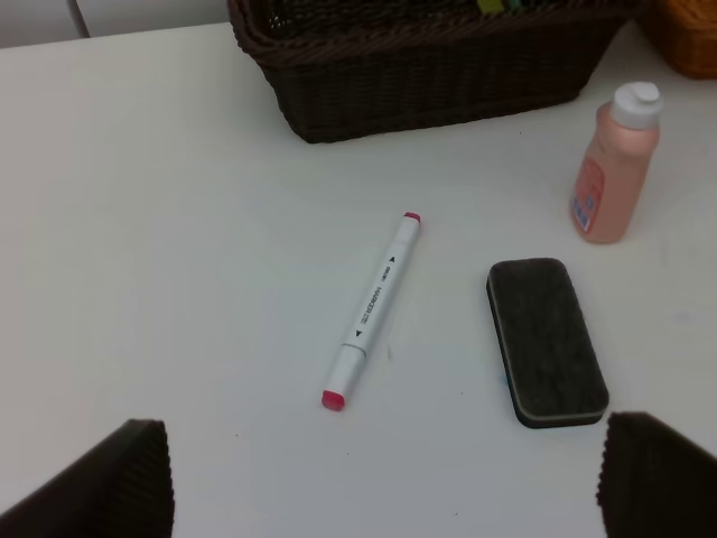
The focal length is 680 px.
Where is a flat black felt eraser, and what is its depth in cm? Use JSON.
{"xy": [548, 342], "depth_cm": 42.2}
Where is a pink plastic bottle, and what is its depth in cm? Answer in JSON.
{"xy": [615, 168], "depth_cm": 42.9}
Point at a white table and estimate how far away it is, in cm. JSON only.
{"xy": [169, 224], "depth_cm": 50.9}
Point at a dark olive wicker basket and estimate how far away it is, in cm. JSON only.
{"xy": [448, 79], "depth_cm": 51.4}
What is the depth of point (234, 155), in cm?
55.1
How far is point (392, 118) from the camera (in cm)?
54.2
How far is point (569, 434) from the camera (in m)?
0.405
